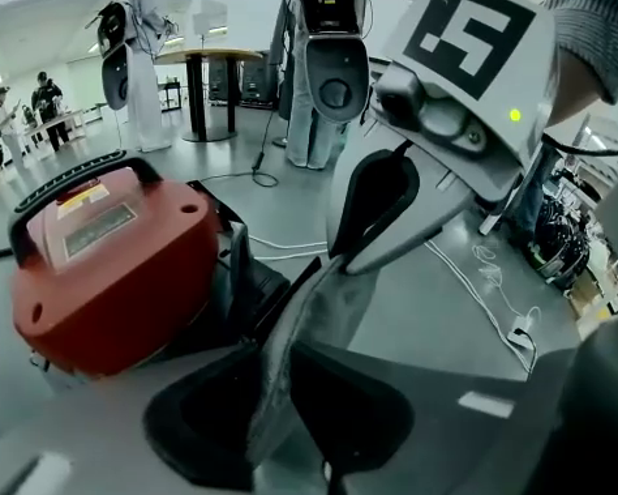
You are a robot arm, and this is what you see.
[request] Depth comparison between the surface at (220, 243) and the red vacuum cleaner at (111, 264): which is farther?
[reply] The surface at (220, 243)
[request] The surface at (385, 157) — depth? A rough figure will do.
[reply] 13 cm
[request] Relative to the camera, is the surface at (325, 195) nearer than the surface at (316, 316)? True or false?
[reply] False
[request] Which is nearer in depth, the surface at (211, 188) or the surface at (91, 214)?
[reply] The surface at (91, 214)
[request] What depth would a depth sensor at the camera report for the surface at (159, 140)? A rough figure will do.
[reply] 123 cm
[request] Could you work out the distance between the surface at (211, 188) and the red vacuum cleaner at (111, 264)? A rough figure will do.
[reply] 100 cm
[request] Distance of the surface at (159, 140) relative to the surface at (385, 157)? A rough figure will do.
[reply] 187 cm
[request] Work out how far the surface at (325, 195) is from the surface at (316, 316). A rough figure will do.
[reply] 103 cm
